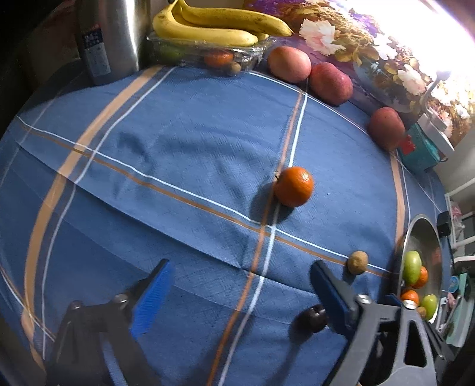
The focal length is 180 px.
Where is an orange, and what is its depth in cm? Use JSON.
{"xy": [294, 185], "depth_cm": 14.3}
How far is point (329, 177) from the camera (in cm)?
19.1
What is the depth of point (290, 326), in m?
0.13
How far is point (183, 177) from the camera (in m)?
0.16
